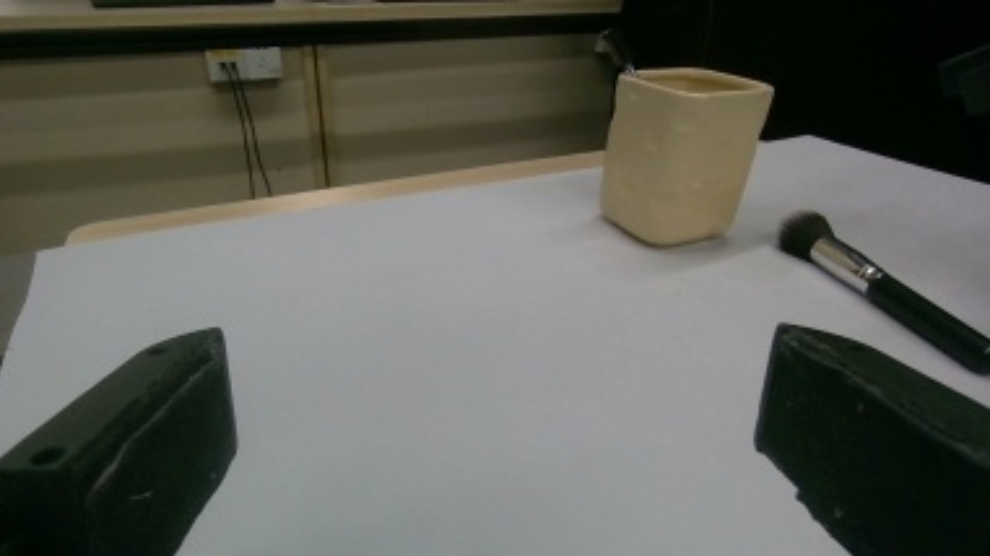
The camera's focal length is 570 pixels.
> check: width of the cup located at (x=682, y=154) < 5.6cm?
No.
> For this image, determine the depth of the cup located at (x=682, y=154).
About 36.7cm.
